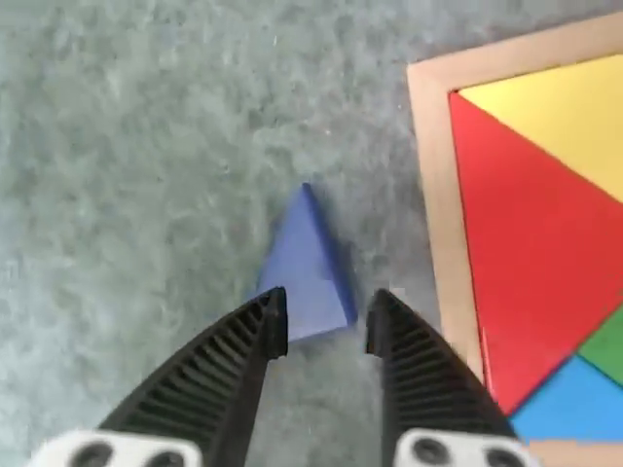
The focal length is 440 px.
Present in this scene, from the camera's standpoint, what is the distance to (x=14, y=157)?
0.610 feet

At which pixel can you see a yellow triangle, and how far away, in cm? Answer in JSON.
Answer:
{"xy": [555, 108], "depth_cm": 11.3}

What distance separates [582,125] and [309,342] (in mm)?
105

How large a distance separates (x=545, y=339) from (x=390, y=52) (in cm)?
9.4

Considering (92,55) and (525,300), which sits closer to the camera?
(525,300)

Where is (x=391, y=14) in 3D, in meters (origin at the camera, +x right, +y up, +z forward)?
(0.021, 0.066, 0.132)

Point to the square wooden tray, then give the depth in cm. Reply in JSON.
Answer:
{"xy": [428, 175], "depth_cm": 12.6}

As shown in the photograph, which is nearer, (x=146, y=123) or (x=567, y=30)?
(x=567, y=30)

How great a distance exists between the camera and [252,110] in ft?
0.490

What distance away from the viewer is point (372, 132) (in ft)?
0.453

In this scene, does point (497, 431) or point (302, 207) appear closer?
point (497, 431)

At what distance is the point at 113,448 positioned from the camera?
0.236ft

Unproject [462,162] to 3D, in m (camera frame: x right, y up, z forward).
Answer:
(0.039, 0.020, 0.122)

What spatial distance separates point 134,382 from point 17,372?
0.067 meters

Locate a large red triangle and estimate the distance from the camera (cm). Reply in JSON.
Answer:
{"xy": [526, 273], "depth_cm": 12.0}

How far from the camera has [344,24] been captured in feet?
0.448

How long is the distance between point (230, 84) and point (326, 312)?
0.277 feet

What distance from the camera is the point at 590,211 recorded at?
0.113m

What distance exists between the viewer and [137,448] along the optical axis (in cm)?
7.3

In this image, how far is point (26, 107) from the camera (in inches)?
7.10
